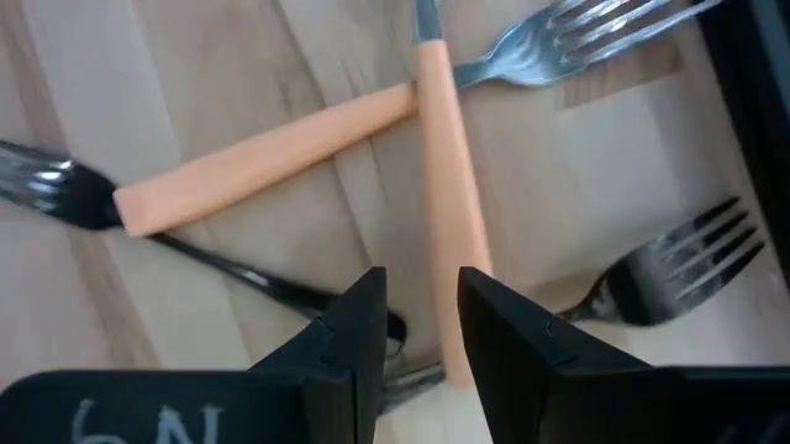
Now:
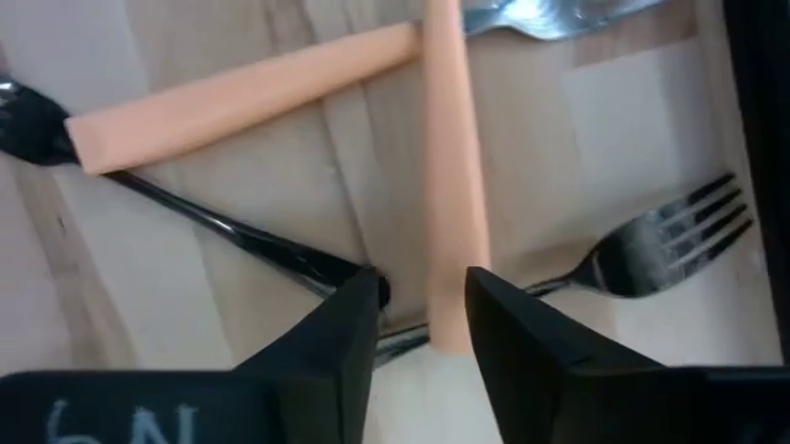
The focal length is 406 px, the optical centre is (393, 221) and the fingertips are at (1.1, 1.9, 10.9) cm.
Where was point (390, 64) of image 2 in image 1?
[392, 120]
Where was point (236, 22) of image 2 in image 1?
[255, 95]
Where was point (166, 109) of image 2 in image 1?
[196, 176]
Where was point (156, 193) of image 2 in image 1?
[190, 250]
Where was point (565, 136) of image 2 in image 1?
[563, 172]
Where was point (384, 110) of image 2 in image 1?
[390, 161]
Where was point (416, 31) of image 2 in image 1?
[413, 88]
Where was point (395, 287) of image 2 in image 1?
[411, 329]
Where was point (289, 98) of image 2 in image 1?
[304, 157]
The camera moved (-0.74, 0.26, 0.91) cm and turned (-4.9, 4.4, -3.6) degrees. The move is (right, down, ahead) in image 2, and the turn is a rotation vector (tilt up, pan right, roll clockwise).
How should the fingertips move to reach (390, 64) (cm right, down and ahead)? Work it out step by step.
Same point in image 1: (392, 120)
Lens distortion: small
With the camera's turn undone = (392, 120) rotated by (4.9, -4.4, 3.6) degrees = (368, 81)
Shift in x = 368 - 390 = -22 px
Pixels from centre = 368 - 393 = -25 px
Depth = (focal length * move right - pixels from centre * move ahead) / shift = (406 * (-0.74) - (-25) * 0.91) / (-22) = (-300.44 - (-22.75)) / (-22) = -277.69 / (-22) = 12.6 cm
Right of the camera = (x - centre x) * depth / focal length = (390 - 393) * 12.6 / 406 = -0.1 cm
Down from the camera = (y - centre y) * depth / focal length = (64 - 221) * 12.6 / 406 = -4.9 cm
Offset = (right, down, depth) - fingertips = (-0.1, -4.9, 12.6) - (1.1, 1.9, 10.9) = (-1.2, -6.8, 1.7) cm
Would closing now pinch that exact spot? no
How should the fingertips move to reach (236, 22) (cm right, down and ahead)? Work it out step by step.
Same point in image 1: (255, 95)
Lens distortion: small
With the camera's turn undone = (255, 95) rotated by (4.9, -4.4, 3.6) degrees = (224, 41)
Shift in y = 41 - 22 = 19 px
Pixels from centre = 41 - 221 = -180 px
Depth = (focal length * move down - pixels from centre * move ahead) / shift = (406 * 0.26 - (-180) * 0.91) / 19 = (105.56 - (-163.8)) / 19 = 269.36 / 19 = 14.2 cm
Right of the camera ≈ -5.6 cm
Down from the camera ≈ -7.1 cm
Offset = (right, down, depth) - fingertips = (-5.6, -7.1, 14.2) - (1.1, 1.9, 10.9) = (-6.7, -9.0, 3.3) cm
Would closing now pinch that exact spot? no
